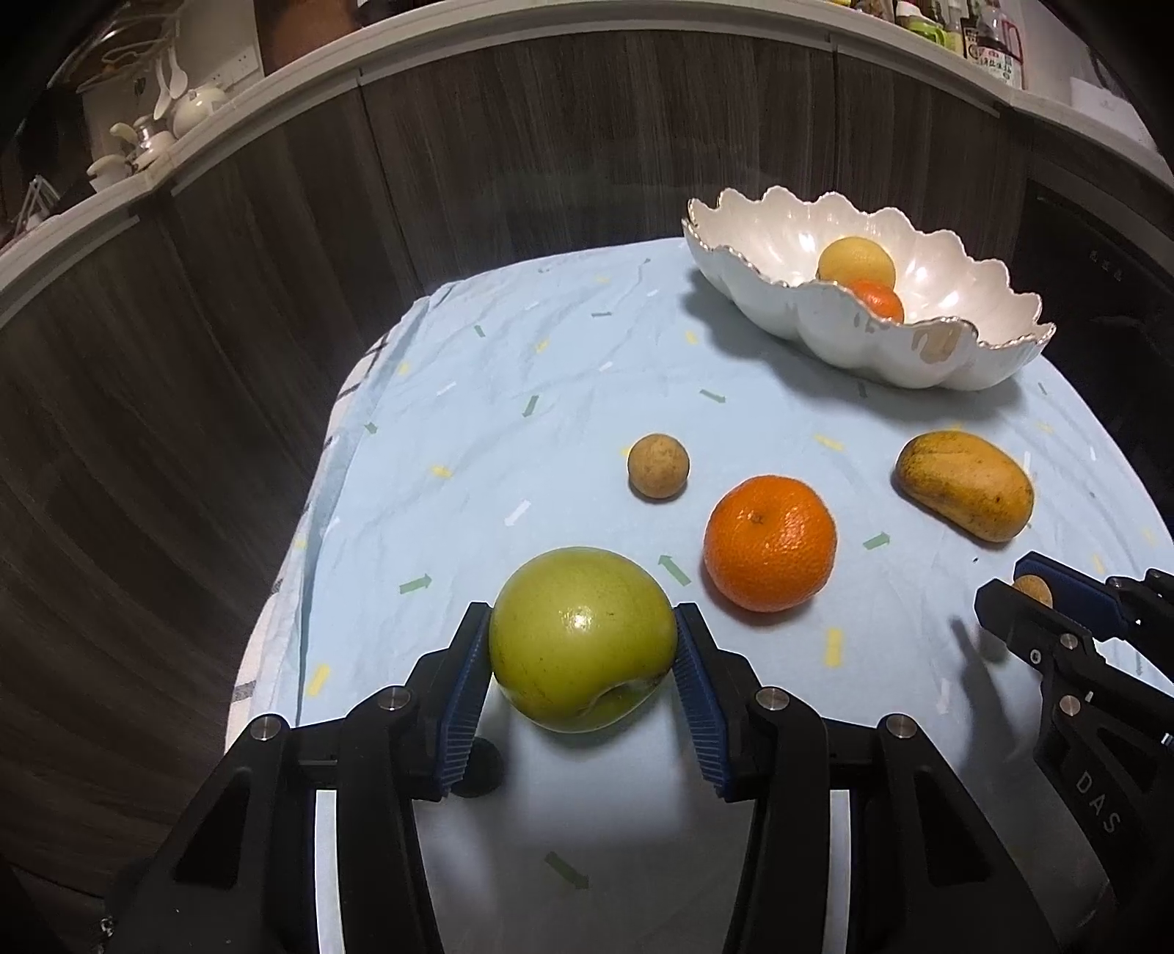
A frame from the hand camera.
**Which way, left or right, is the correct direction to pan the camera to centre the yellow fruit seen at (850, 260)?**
Right.

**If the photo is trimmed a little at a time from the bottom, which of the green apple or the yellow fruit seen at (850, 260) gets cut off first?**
The green apple.

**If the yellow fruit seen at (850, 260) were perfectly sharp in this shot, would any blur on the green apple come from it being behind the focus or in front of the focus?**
In front of the focus.

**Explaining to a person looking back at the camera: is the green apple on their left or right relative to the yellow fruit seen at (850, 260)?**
Right.

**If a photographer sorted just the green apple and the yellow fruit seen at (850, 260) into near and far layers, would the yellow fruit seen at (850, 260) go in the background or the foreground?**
The background.

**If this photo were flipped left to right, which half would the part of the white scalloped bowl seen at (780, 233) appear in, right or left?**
Left.

